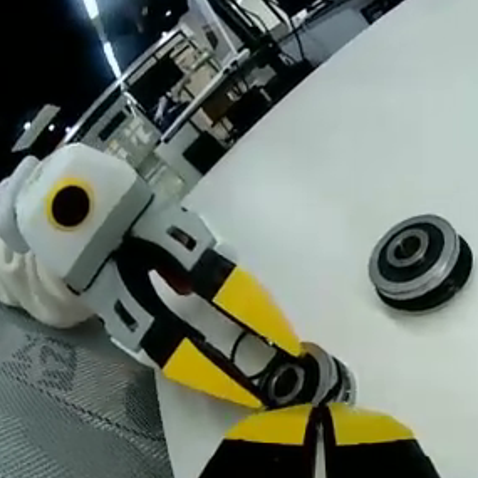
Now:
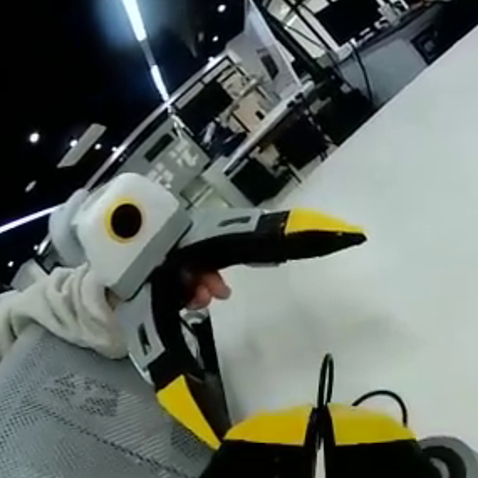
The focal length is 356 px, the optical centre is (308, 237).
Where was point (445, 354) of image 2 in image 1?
[326, 275]
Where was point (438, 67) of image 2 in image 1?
[372, 31]
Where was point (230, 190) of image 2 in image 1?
[183, 165]
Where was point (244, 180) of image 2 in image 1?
[195, 153]
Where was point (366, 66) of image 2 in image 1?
[308, 35]
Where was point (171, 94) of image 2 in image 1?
[124, 71]
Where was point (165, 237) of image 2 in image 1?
moved
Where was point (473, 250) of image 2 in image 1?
[363, 184]
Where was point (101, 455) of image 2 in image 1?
[38, 392]
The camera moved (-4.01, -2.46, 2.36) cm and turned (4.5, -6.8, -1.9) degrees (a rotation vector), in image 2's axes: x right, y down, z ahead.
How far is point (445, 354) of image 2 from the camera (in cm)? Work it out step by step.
Same point in image 1: (326, 275)
Lens distortion: too large to triangulate
Depth ≈ 17.4 cm
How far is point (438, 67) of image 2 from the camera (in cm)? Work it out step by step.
Same point in image 1: (372, 31)
Lens distortion: too large to triangulate
Depth ≈ 58.9 cm
